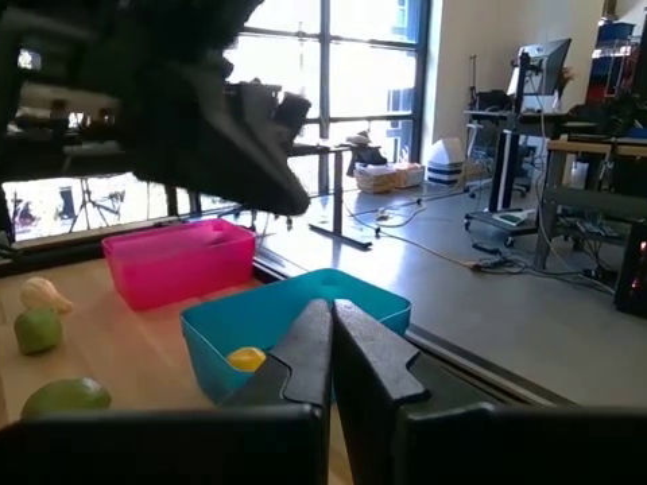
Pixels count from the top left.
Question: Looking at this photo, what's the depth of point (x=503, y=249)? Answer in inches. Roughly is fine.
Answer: 137

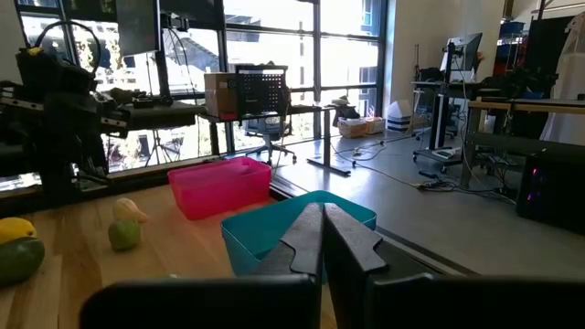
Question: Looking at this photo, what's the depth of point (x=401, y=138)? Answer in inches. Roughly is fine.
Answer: 198

